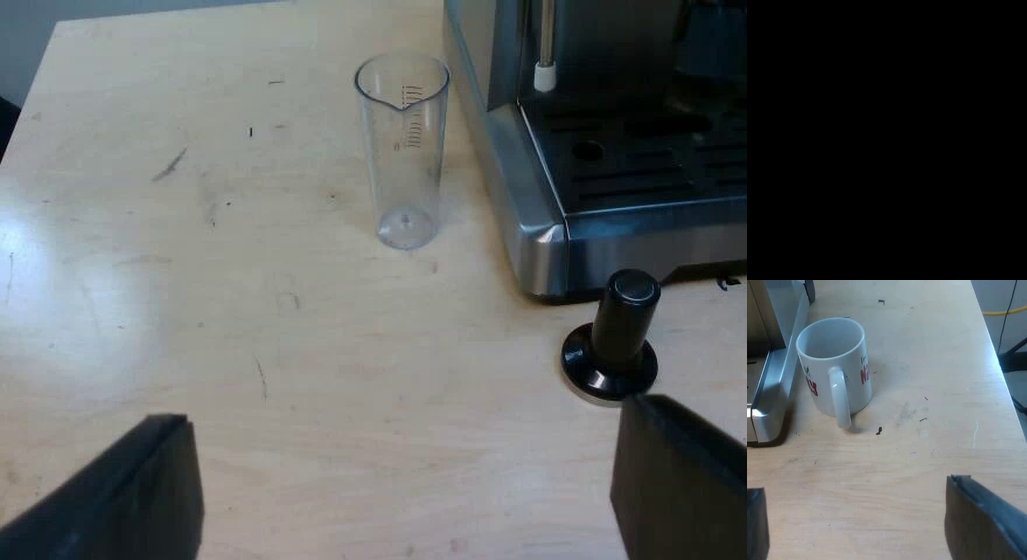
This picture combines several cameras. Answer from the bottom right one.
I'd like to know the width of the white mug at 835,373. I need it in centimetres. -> About 7.6 centimetres
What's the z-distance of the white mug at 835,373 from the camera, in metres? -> About 0.389 metres
